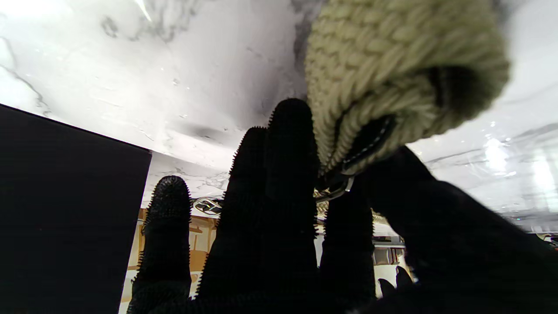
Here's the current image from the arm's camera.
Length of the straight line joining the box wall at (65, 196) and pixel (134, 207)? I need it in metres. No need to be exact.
Looks like 0.04 m.
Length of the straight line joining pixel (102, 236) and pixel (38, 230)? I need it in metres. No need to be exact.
Looks like 0.03 m.
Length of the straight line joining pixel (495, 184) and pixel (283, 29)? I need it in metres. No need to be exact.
Looks like 0.27 m.
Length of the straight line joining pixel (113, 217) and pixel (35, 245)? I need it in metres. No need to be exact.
Looks like 0.04 m.
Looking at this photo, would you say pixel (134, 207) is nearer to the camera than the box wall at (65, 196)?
no
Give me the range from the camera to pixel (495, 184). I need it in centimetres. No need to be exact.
About 23 cm from the camera.
